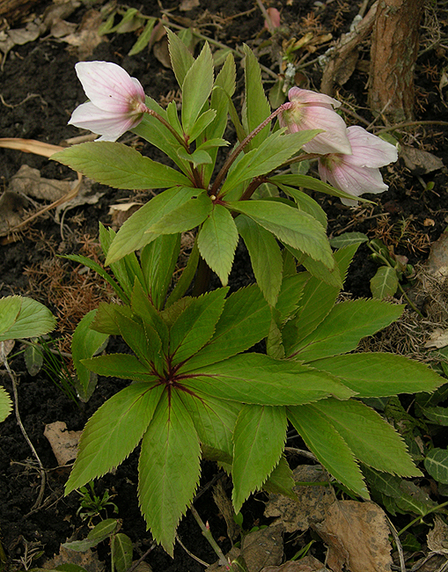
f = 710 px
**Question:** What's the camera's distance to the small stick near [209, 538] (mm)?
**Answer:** 430 millimeters

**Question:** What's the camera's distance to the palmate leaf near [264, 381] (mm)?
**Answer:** 404 millimeters

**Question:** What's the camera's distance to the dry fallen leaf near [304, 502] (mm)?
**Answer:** 452 millimeters

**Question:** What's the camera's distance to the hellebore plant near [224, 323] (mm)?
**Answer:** 430 millimeters

